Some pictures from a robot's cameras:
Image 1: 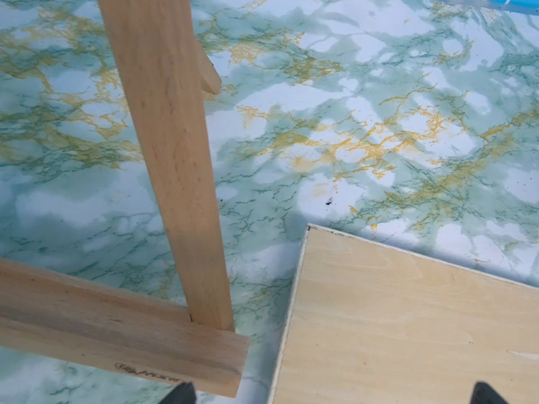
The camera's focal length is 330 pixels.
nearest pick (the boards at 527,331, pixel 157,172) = pixel 157,172
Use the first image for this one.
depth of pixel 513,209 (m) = 0.293
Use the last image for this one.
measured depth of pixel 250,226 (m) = 0.267
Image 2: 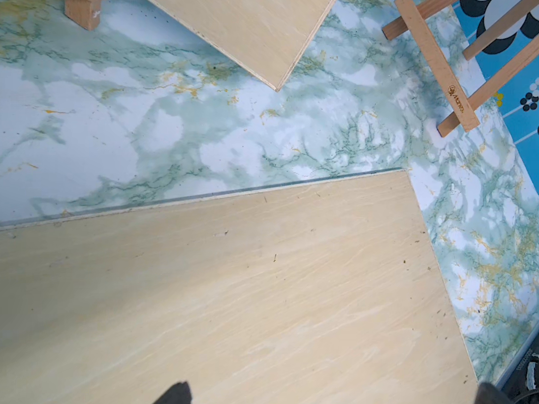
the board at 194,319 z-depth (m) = 0.250
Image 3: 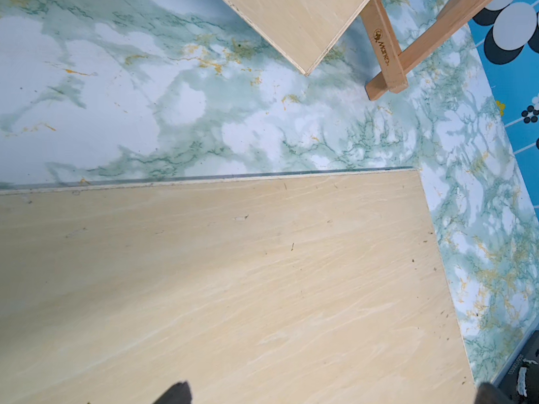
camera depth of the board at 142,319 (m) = 0.218
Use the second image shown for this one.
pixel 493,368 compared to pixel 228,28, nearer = pixel 228,28
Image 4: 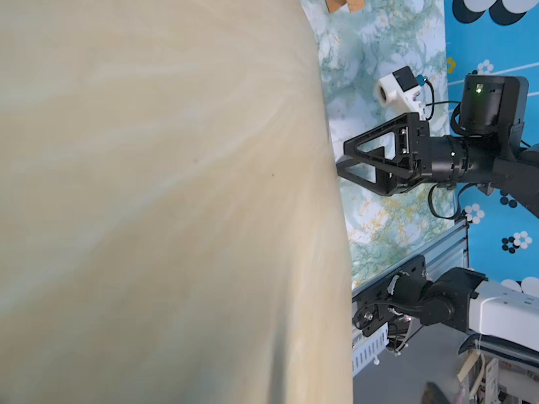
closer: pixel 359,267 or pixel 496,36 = pixel 359,267
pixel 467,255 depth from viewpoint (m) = 0.740
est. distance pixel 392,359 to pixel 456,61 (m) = 0.604
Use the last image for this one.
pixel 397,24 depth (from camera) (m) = 0.546
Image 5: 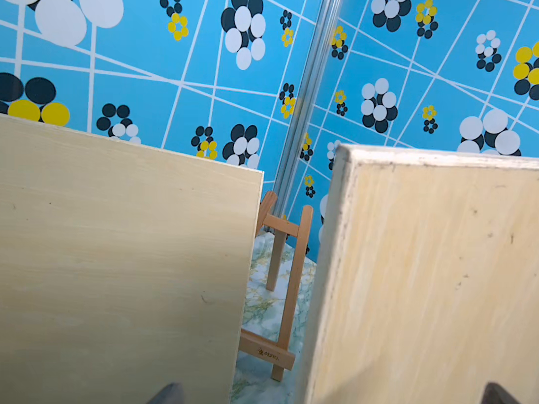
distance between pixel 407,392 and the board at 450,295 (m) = 0.048
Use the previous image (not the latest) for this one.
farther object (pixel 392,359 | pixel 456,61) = pixel 456,61
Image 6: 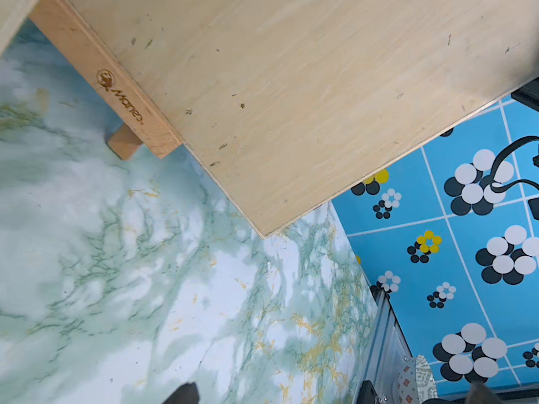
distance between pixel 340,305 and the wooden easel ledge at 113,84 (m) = 0.407
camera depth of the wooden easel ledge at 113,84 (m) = 0.245
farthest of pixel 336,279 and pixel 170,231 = pixel 336,279
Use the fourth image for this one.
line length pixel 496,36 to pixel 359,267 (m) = 0.530
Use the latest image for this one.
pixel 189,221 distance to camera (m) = 0.322
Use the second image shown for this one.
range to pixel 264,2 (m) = 0.247
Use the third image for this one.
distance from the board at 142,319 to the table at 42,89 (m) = 0.146
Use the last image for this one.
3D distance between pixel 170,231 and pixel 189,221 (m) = 0.025
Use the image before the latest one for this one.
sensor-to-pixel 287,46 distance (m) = 0.805
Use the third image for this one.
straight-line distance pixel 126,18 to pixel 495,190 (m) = 0.536
